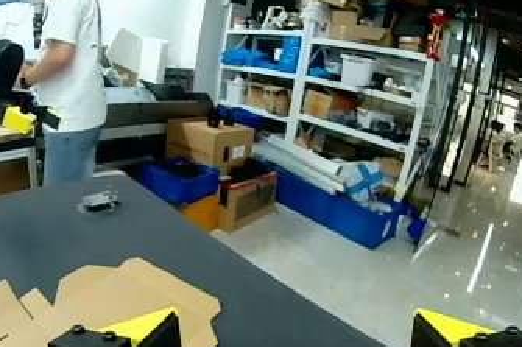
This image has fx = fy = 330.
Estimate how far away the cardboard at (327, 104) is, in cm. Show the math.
Physical size ≈ 47.8 cm
Edge pixels: (304, 104), (357, 104)
Size in the image = 357 - 304 = 53 px
Distance from the camera = focal length · physical size / size in the image = 330 · 47.8 / 53 = 297.6 cm
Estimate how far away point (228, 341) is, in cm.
39.6
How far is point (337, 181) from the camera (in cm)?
239.0
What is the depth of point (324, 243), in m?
2.246
